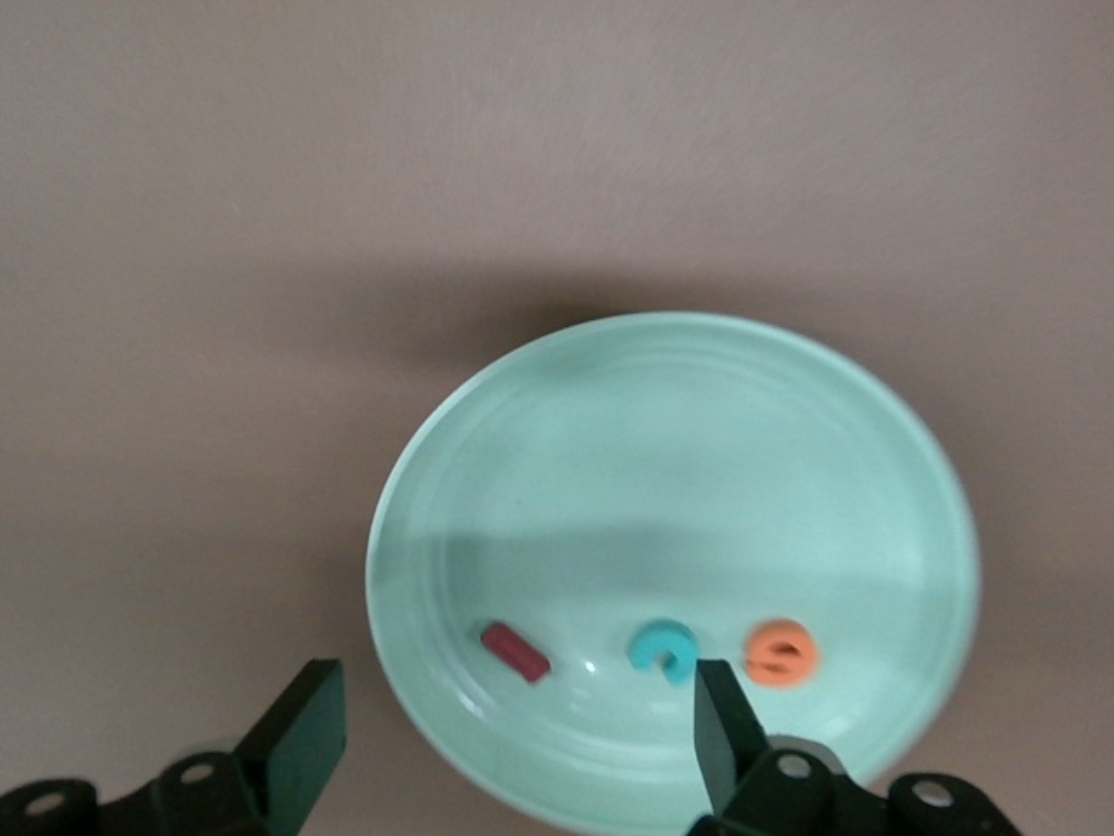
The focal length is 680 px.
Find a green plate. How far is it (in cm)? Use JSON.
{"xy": [705, 471], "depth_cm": 22.9}
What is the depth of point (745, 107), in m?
0.199
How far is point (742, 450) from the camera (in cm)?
22.5
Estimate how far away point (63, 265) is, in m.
0.226
